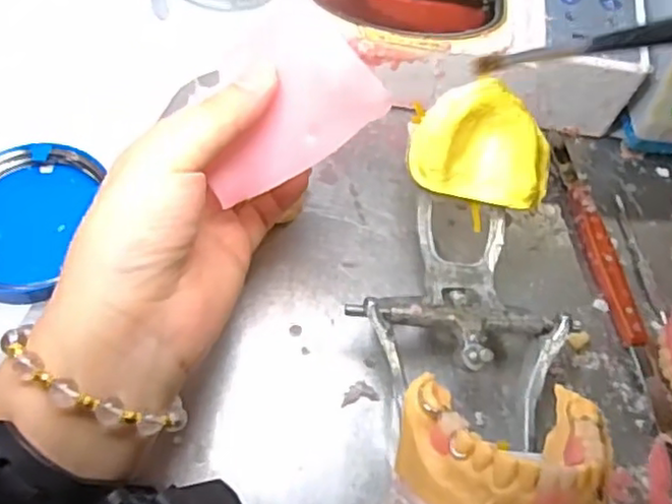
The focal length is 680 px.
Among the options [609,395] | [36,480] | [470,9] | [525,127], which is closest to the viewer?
[36,480]

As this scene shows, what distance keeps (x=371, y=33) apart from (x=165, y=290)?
0.185 m

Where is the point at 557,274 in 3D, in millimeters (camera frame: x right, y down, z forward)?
(111, 10, 342)

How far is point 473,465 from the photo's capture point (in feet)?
0.697

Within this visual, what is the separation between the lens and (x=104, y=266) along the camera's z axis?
0.701 feet

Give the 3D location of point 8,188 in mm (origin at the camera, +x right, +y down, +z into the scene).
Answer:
(-164, -33, 335)

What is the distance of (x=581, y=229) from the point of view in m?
0.351

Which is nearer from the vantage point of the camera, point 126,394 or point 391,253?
point 126,394

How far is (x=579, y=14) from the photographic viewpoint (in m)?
0.347

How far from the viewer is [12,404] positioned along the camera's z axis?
0.676 ft

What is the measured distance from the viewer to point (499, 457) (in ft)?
0.681

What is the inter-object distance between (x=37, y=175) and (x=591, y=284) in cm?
28.7

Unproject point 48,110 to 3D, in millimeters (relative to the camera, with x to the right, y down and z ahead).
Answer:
(-168, -84, 386)

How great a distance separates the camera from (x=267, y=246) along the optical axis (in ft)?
1.095

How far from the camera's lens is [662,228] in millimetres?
365

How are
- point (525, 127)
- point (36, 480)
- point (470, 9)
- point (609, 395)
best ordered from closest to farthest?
point (36, 480)
point (525, 127)
point (609, 395)
point (470, 9)

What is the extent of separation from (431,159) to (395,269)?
0.229 feet

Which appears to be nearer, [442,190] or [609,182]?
[442,190]

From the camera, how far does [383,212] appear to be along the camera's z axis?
1.150 feet

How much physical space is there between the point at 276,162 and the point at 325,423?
11.9 centimetres

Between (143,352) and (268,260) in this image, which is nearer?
(143,352)

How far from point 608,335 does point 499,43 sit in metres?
0.156

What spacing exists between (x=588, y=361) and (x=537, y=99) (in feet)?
0.455
